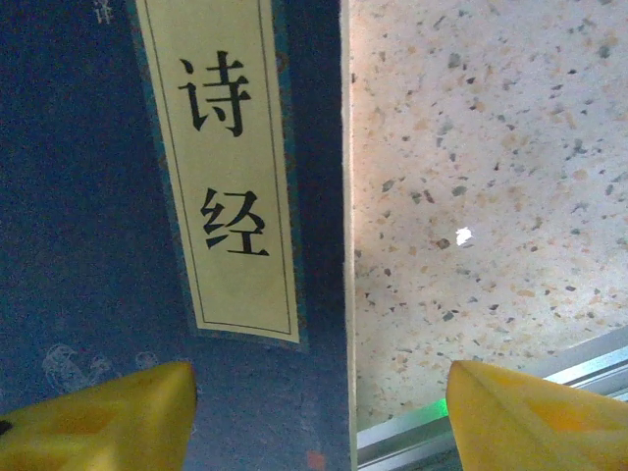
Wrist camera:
What distance separates the yellow label near (221, 167) from the book near (79, 196)?
Estimated: 3.8 centimeters.
Along the viewing direction, how far away is the yellow label near (221, 167)?
Estimated at 9.2 centimeters.
From where this photo was taken, how far away is pixel (605, 149)?
Looks like 10.2 centimeters.
What's the depth of pixel (522, 101) in this frame?
Looks like 9.9 centimeters.
Which is further into the scene, pixel (17, 372) or pixel (290, 251)?
Looks like pixel (17, 372).
In this image, is the book near (79, 196) over 20 centimeters away from the camera? Return a boolean.
false
Looking at this photo, what's the depth of pixel (537, 64)?
Maybe 9.6 centimeters.
Depth to pixel (569, 138), please.
Estimated at 10.2 centimeters.
